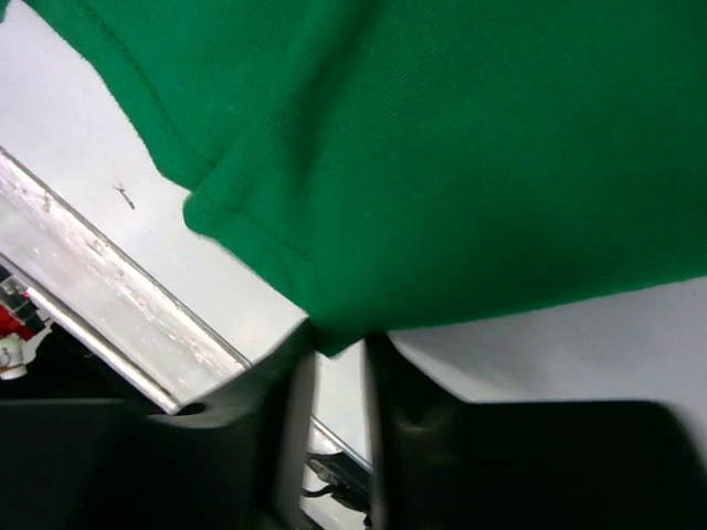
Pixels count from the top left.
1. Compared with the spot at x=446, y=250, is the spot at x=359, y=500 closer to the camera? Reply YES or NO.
NO.
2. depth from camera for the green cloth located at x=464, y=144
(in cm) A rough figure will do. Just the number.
8
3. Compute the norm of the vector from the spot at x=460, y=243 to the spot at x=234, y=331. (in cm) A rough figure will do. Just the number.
18
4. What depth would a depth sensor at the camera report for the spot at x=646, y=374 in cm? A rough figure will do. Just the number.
10
